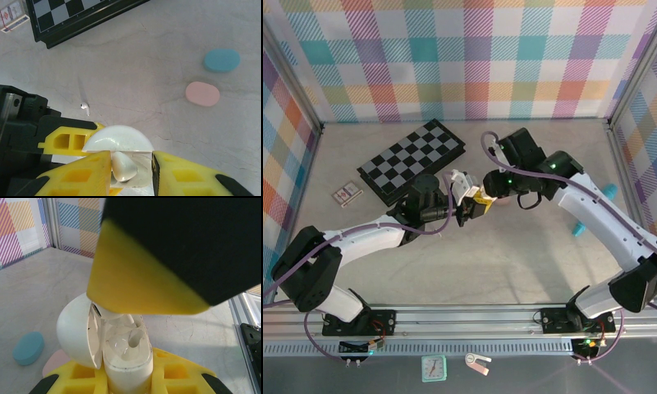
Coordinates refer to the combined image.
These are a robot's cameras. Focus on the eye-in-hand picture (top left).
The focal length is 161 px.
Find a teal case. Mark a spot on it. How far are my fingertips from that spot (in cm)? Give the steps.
Where the fingertips would meet: pixel (131, 159), depth ≈ 9.3 cm
Teal case: pixel (222, 60), depth ≈ 29.1 cm
Forward = object depth - fingertip depth = 29.1 - 9.3 = 19.8 cm
Right of the fingertips ≈ 17.0 cm
Down from the fingertips ≈ -10.5 cm
Total distance = √(forward² + right² + down²) = √(19.8² + 17.0² + (-10.5)²) = 28.1 cm
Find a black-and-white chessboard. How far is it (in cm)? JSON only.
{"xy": [81, 16], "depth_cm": 35.4}
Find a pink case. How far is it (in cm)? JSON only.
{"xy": [202, 93], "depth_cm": 29.3}
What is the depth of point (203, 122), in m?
0.308
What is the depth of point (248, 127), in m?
0.290
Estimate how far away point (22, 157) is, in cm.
11.5
